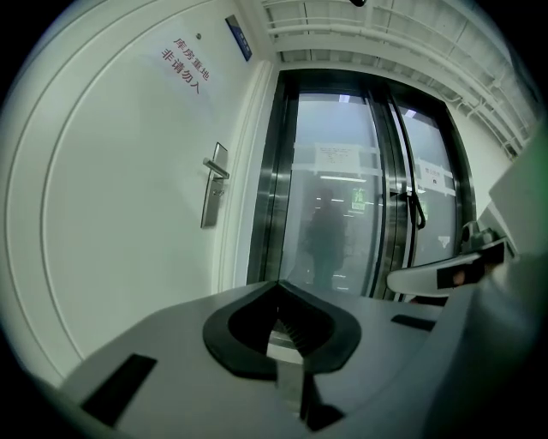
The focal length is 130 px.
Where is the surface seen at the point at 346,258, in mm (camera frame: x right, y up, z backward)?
(469, -256, -762)

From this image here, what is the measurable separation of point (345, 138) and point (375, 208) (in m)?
0.551

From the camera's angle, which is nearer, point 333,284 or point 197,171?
point 197,171

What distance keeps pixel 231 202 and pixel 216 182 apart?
4.39 inches

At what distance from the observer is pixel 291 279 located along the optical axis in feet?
2.782

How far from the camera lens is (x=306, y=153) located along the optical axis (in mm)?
866

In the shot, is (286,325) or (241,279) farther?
(241,279)

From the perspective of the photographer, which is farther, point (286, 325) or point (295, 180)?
point (295, 180)

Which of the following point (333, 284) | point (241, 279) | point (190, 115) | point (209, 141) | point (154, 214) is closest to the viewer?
point (154, 214)

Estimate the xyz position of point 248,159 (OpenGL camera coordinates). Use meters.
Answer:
(-0.124, 0.288, -0.589)

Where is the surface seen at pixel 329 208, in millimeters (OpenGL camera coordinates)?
(359, 69, -808)

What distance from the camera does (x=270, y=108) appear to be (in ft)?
2.602

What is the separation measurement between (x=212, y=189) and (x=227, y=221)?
0.474 feet

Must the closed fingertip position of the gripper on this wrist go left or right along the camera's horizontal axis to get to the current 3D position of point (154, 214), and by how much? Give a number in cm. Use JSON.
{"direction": "left", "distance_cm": 31.0}

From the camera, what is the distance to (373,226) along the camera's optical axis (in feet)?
2.367

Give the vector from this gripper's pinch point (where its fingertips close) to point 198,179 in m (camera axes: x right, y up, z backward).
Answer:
(-0.263, 0.186, -0.277)

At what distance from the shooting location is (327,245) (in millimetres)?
800

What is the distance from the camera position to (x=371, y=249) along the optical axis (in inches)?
28.27

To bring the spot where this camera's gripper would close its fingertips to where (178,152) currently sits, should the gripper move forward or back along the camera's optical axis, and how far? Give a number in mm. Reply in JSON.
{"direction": "forward", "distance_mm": 184}

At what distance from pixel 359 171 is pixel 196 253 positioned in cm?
102.4

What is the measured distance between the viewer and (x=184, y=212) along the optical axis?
0.352 meters

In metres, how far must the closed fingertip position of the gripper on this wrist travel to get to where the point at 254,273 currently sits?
0.730

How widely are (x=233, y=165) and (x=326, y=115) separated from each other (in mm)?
919

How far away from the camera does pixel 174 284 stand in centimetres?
31.8

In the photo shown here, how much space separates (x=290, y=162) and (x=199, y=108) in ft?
2.233

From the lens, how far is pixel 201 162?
0.386 metres

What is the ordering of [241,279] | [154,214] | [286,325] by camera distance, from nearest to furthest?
[286,325], [154,214], [241,279]
